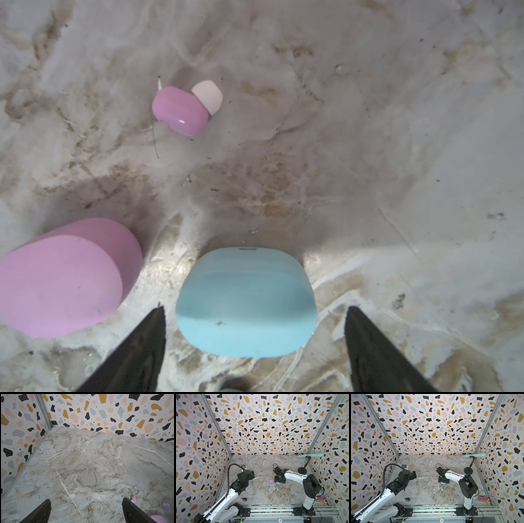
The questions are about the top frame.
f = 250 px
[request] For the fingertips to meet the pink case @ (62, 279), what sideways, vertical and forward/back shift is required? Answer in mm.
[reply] 75 mm to the left, 11 mm up, 10 mm forward
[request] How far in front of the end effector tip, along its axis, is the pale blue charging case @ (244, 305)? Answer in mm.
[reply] approximately 6 mm
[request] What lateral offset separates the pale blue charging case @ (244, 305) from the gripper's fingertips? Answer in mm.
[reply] 4 mm to the left
